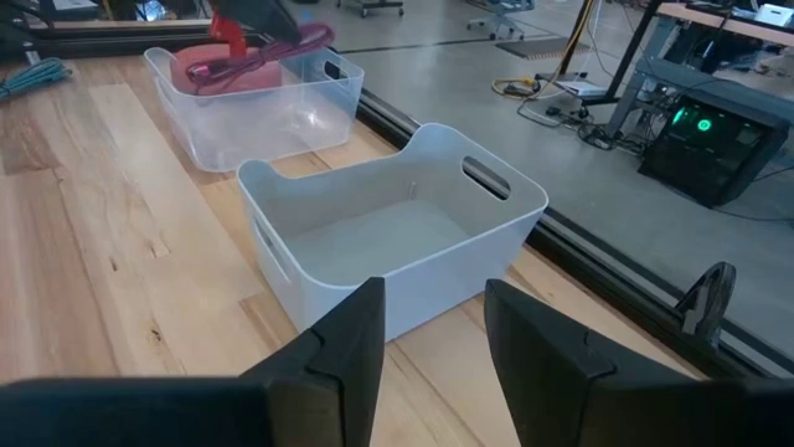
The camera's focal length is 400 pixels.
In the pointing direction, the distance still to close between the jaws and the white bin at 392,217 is 26 cm.
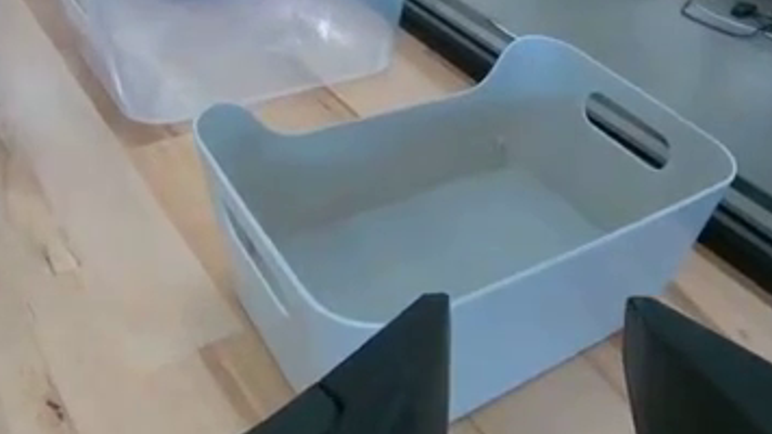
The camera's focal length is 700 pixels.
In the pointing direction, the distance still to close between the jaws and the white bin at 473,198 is 26 cm.
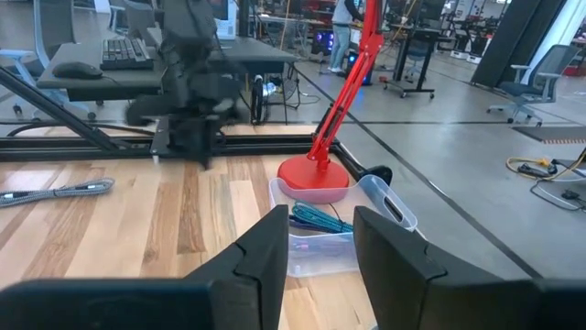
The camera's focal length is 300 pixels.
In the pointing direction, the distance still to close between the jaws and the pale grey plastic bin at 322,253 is 22 cm.
